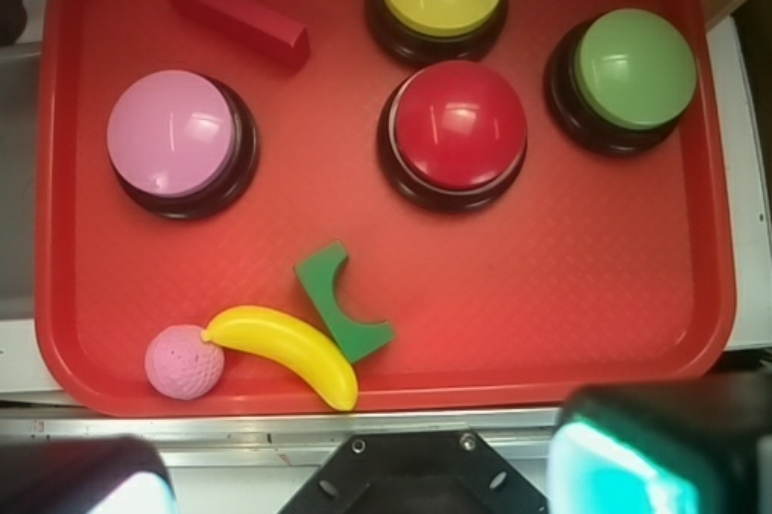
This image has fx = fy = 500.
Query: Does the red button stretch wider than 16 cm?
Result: no
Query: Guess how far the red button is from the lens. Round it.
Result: I'd say 27 cm.
